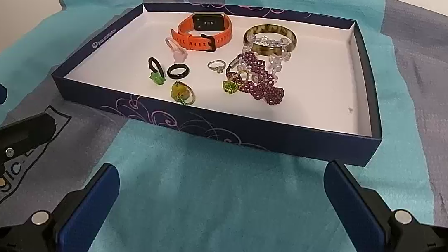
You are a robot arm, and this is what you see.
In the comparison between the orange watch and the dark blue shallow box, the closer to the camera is the dark blue shallow box.
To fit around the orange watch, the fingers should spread 2.8 inches.
